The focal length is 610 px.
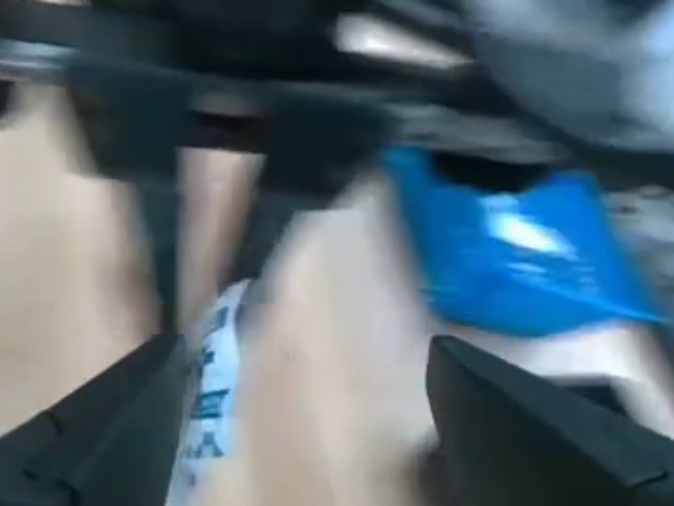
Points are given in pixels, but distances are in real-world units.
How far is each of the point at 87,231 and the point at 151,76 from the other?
131 mm

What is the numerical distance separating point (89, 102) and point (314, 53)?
0.05m

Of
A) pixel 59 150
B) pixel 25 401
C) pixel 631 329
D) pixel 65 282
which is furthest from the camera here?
pixel 631 329

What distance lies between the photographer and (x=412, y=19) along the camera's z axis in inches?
21.31

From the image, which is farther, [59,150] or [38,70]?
[59,150]

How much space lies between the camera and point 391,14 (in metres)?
0.53

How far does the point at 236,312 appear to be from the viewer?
122 millimetres

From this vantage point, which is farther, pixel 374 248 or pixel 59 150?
pixel 374 248

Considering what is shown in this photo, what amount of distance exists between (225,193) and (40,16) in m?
0.16

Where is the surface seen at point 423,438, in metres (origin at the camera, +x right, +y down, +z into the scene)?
(0.036, 0.080, 0.273)

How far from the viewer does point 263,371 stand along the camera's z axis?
0.24 m

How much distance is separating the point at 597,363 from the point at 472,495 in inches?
13.64

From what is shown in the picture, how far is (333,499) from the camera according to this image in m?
0.23

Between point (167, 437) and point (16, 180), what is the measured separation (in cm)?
16.9

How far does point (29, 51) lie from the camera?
4.76 inches

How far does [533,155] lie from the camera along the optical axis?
16.5 cm

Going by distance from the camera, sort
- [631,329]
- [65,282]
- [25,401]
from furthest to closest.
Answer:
[631,329] > [65,282] > [25,401]

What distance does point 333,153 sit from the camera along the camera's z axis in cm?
12.7

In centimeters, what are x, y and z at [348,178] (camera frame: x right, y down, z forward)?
(0.2, -1.6, 13.7)

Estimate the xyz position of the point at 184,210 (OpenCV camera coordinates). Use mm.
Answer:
(-31, -9, 121)

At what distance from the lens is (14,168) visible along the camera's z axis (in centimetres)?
21.9

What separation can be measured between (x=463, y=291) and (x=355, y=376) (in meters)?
0.08

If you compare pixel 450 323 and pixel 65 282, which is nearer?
pixel 65 282
